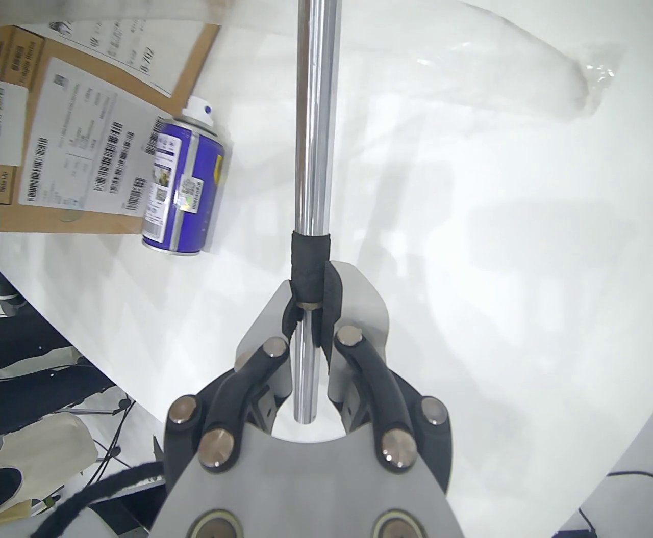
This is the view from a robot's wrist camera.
i need the depth for the steel rod at <314, 127>
Answer in mm. Don't use digits.
Eighty-nine millimetres
For this image, is the surface at <124, 285> less than 570 millimetres away from the camera? (Y/N)
Y
How far back from the lens is the surface at <537, 490> (mm)? Don't use digits.
One hundred forty-four millimetres
the depth at the surface at <559, 506> (mm)? Don't use digits.
One hundred thirty-nine millimetres
